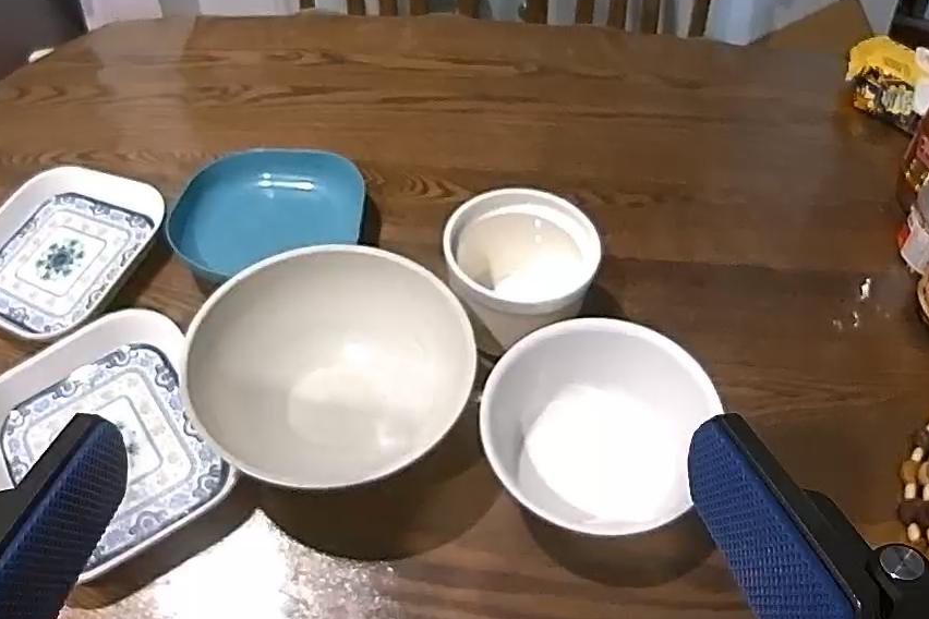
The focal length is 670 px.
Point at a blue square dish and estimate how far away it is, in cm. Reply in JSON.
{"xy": [269, 209], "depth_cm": 45.0}
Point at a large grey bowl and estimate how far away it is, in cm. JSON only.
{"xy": [332, 362], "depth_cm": 35.4}
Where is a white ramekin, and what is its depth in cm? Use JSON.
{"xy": [522, 258], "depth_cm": 37.0}
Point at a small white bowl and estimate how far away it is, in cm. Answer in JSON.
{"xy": [596, 424], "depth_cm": 32.2}
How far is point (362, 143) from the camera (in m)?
0.51
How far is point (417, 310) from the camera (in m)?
0.34
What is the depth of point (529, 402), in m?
0.32
